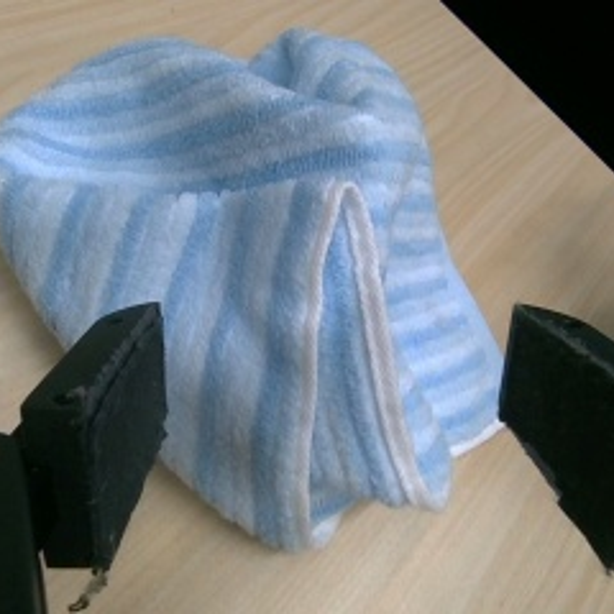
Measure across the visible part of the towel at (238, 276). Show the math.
Physical size ≈ 17.8 cm
Edges: (158, 39), (327, 535)
Size in pixels = √((327 - 158)² + (535 - 39)²) = 524 px
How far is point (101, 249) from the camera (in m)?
0.17
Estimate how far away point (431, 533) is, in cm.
20.3
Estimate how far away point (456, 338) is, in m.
0.23
